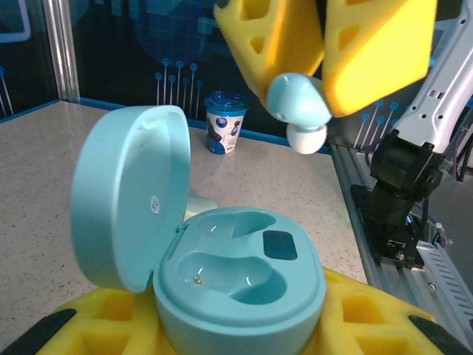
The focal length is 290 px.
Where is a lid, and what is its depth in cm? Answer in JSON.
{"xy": [130, 184], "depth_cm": 6.5}
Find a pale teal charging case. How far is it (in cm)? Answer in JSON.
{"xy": [233, 273], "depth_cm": 6.8}
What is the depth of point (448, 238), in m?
0.48
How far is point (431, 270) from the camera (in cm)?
39.8
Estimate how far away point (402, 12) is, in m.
0.07
